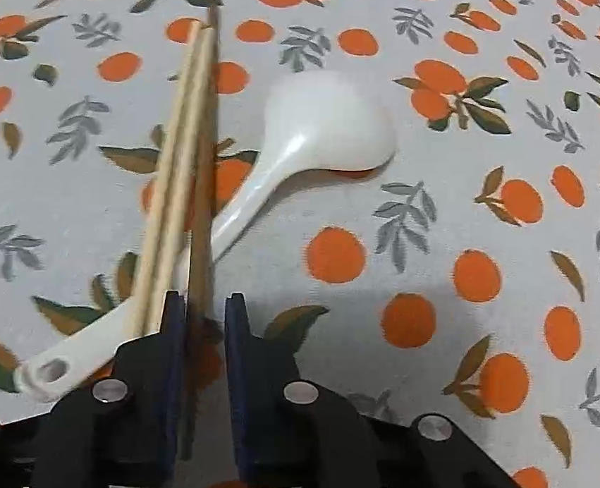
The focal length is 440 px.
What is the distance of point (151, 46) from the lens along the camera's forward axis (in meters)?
0.188

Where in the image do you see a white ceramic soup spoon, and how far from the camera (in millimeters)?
[319, 133], 149 millimeters

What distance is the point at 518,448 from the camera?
12.6cm

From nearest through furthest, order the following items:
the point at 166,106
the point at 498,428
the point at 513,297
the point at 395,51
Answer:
the point at 498,428 < the point at 513,297 < the point at 166,106 < the point at 395,51

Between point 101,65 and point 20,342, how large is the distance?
0.444ft

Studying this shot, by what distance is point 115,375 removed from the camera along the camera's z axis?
0.082 m

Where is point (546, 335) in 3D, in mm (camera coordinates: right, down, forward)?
(95, 36, 144)

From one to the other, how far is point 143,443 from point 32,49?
0.214 meters

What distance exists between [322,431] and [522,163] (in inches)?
6.19

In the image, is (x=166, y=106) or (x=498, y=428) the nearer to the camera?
(x=498, y=428)

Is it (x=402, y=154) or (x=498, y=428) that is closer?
(x=498, y=428)

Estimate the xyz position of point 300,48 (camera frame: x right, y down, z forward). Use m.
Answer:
(0.003, -0.093, 0.194)

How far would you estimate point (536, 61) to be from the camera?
8.47 inches

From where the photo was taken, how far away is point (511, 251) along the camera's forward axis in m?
0.158

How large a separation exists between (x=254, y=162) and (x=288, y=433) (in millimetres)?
109

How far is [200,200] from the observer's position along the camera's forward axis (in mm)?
149

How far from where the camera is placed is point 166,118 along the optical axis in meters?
0.168

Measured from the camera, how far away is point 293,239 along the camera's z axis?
0.150 m
